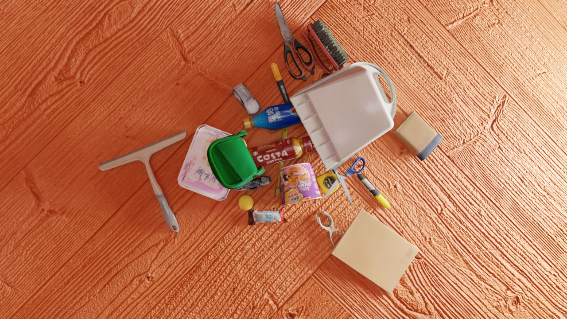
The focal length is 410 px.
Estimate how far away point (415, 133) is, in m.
1.105
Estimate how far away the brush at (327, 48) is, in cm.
108.8
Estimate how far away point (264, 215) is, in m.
1.084
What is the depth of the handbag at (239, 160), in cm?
101.6
